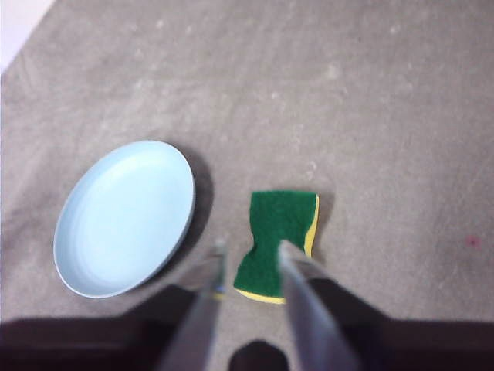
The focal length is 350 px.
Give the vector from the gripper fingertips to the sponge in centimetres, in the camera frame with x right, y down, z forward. (2.7, 0.2, 19.3)
